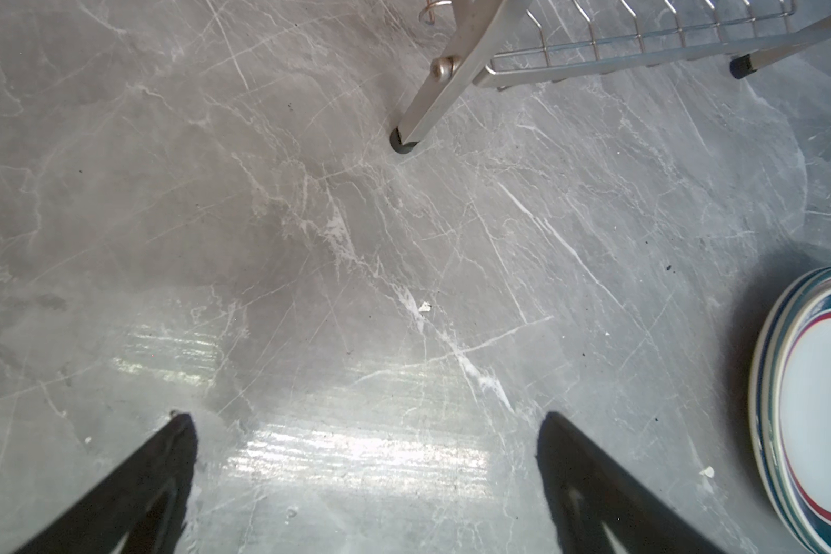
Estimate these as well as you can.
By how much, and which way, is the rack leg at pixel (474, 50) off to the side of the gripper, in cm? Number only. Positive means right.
3.9
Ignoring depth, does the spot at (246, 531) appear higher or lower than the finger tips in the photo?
lower
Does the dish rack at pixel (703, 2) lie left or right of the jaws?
right
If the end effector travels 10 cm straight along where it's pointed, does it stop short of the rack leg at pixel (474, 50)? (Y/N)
N
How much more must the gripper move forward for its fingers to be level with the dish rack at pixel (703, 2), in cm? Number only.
27.8
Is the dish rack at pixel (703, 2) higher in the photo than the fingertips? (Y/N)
Y
